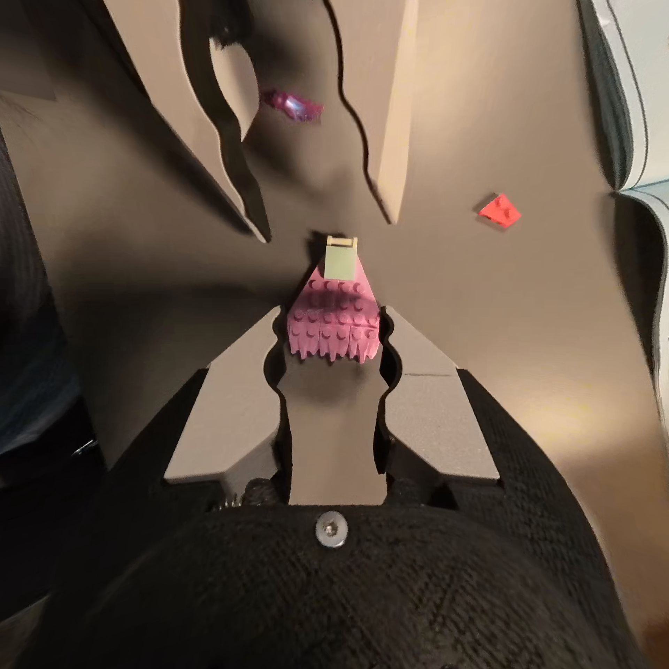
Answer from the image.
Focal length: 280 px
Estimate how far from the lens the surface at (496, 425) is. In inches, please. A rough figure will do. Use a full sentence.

Looking through the camera, the surface at (496, 425) is about 3 in away.

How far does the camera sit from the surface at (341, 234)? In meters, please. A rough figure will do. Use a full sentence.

Relative to the camera, the surface at (341, 234) sits at a depth of 0.15 m.

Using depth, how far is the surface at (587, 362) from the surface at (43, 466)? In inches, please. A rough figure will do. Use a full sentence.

The Euclidean distance from the surface at (587, 362) to the surface at (43, 466) measures 17 in.

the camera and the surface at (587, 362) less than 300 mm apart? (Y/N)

Y.

